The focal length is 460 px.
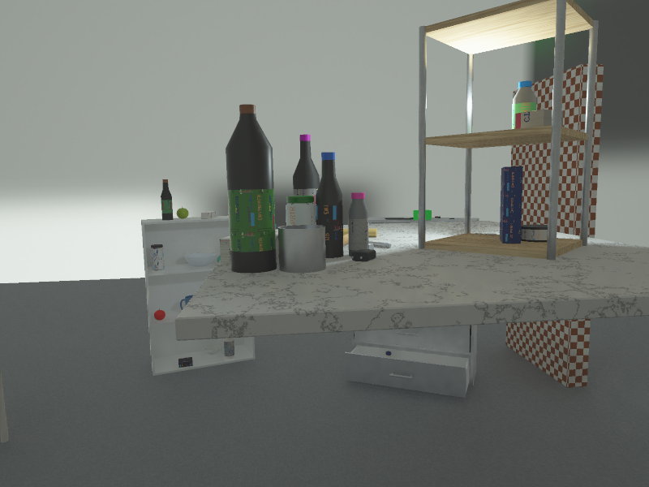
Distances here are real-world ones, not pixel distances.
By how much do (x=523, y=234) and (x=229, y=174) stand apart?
2.326 feet

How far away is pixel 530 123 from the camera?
1032mm

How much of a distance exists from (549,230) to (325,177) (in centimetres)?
47.3

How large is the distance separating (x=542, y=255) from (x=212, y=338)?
70.2 cm

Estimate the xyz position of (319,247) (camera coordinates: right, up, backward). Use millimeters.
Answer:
(-10, -8, -866)

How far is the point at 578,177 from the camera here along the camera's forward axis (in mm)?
2225

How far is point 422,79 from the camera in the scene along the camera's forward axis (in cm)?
108.5

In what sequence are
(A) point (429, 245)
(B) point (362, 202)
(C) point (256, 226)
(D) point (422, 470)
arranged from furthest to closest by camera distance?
(D) point (422, 470) → (A) point (429, 245) → (B) point (362, 202) → (C) point (256, 226)

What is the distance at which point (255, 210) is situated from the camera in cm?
85.4

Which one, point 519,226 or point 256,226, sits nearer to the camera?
point 256,226

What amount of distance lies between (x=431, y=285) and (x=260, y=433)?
153.1 cm

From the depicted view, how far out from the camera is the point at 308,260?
2.810 feet

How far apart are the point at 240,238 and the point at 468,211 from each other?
2.379ft

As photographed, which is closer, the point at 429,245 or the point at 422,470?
the point at 429,245

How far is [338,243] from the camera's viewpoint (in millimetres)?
1026

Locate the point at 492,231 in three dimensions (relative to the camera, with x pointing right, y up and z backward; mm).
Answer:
(538, 38, -1482)

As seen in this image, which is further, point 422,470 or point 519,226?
point 422,470

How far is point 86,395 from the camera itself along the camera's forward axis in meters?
2.39

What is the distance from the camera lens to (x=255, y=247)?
86.2cm

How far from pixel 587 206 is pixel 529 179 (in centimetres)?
164.4

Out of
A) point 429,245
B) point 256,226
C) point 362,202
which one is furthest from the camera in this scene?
point 429,245

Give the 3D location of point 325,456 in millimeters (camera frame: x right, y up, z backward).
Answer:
(5, -830, -1810)

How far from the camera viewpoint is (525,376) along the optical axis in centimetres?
251.1
